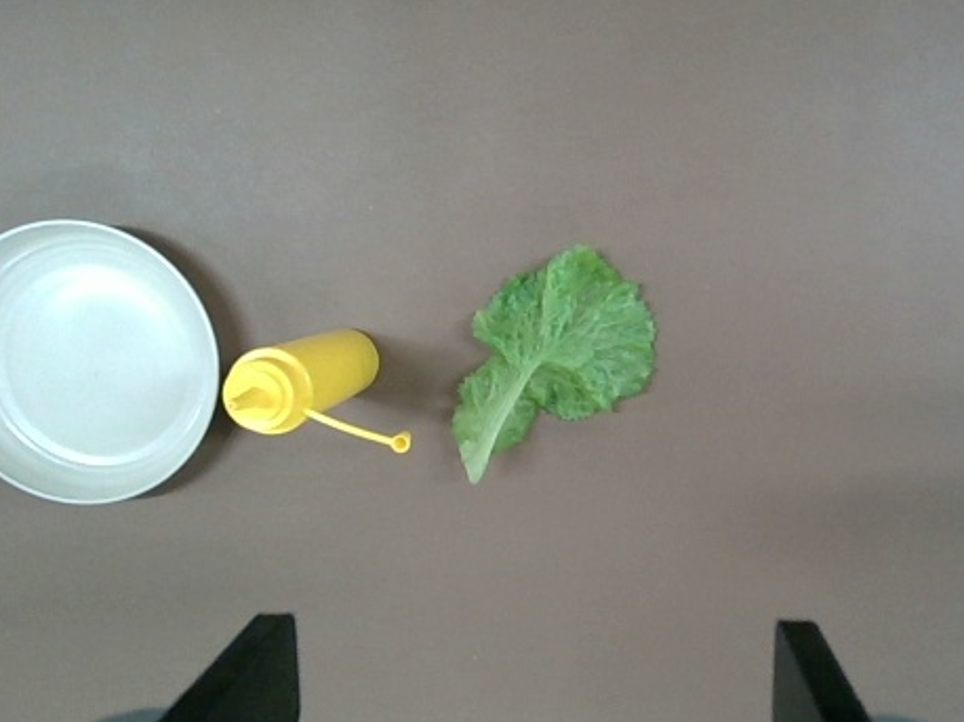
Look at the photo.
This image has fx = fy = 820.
If the leaf were nudged slightly to the left in the image, would the gap between it and the yellow squeeze bottle @ (280,386) in the photo shrink?
yes

Printed on a clear overhead transparency and flipped over, which side of the yellow squeeze bottle @ (280,386) would the leaf show up on, right or left?
left

